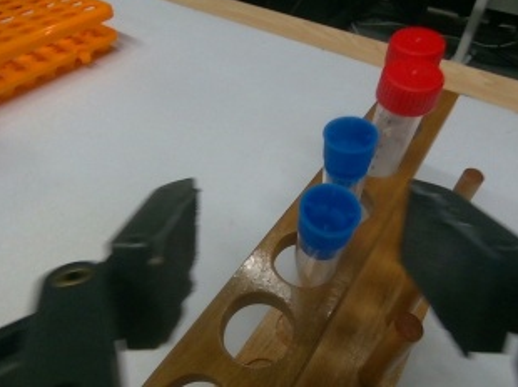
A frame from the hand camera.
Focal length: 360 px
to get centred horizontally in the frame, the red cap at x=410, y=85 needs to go left.
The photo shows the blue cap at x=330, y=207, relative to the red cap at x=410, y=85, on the left.
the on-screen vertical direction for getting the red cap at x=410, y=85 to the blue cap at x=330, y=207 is down
